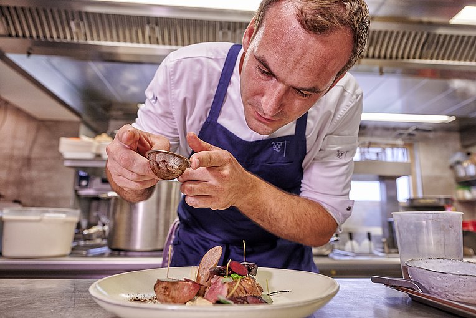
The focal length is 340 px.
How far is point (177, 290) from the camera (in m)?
0.67
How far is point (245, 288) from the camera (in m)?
0.70
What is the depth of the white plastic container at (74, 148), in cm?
308.8
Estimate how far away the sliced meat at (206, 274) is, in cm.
83.6
